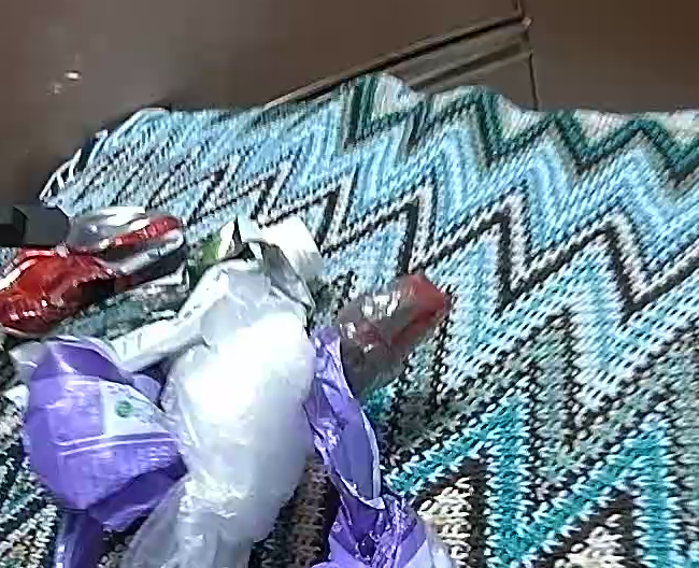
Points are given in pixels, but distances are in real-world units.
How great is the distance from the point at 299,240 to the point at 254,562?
0.11 metres

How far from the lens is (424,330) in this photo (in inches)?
6.94

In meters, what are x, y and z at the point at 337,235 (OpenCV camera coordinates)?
(-0.005, -0.021, 0.285)

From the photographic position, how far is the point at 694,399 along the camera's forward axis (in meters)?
0.17

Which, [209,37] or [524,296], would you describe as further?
[209,37]

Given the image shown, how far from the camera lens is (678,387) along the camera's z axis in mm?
178

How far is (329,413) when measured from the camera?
149 millimetres

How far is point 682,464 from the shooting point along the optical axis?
0.16 m

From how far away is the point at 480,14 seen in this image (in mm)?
581

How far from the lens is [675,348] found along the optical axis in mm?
189

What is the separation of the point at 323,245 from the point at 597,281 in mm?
115

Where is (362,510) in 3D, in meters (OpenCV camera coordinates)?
(0.003, 0.051, 0.144)

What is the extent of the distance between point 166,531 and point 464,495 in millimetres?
80

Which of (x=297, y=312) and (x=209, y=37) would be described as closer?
(x=297, y=312)

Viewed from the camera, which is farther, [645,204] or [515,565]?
[645,204]

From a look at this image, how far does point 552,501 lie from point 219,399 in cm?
9.0

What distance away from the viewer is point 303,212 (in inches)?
12.07
